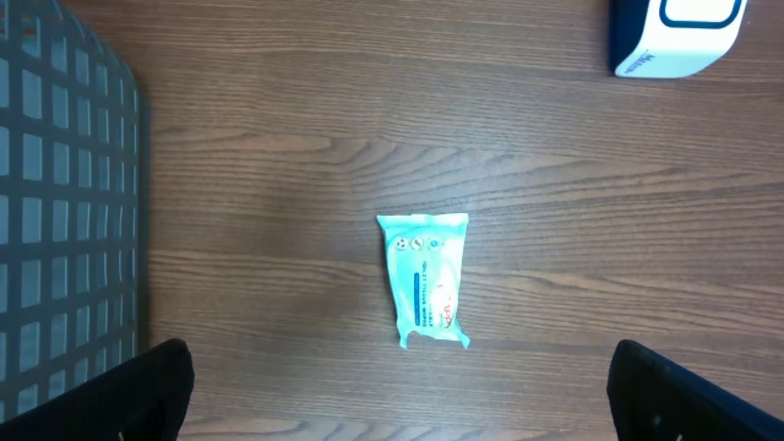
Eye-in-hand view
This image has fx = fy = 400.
Operator: I need the distance between the fingertips and the grid.
Robot: 27.3 centimetres
Operator: I need the distance between the fingertips and the teal packet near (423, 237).
Robot: 28.4 centimetres
